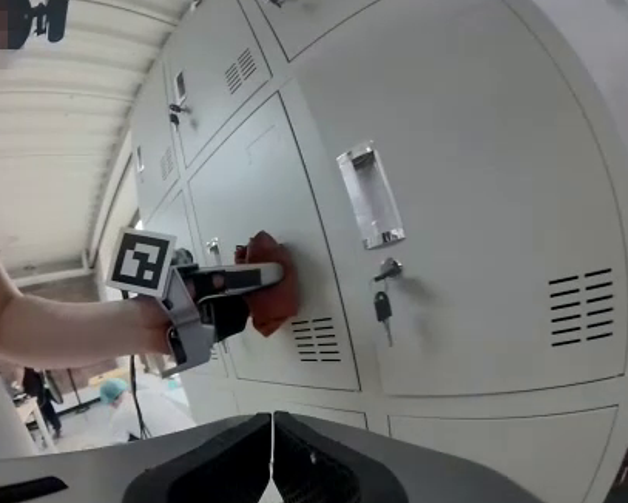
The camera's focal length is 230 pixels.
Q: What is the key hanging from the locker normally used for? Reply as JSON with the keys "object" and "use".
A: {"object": "key", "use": "locking and unlocking the locker door"}
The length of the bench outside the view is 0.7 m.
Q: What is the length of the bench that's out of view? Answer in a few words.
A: 0.7 m
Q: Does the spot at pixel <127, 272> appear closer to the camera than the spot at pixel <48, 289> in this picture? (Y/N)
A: Y.
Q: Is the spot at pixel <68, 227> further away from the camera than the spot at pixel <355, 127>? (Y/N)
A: Y.
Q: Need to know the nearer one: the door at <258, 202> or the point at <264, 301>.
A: point at <264, 301>
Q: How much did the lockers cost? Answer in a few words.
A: Can't tell from the photo.
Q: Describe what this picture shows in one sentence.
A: A wide-angle view shows an arm with a gripper device holding a reddish-brown cloth against a bank of light grey metal lockers, with people in the background.
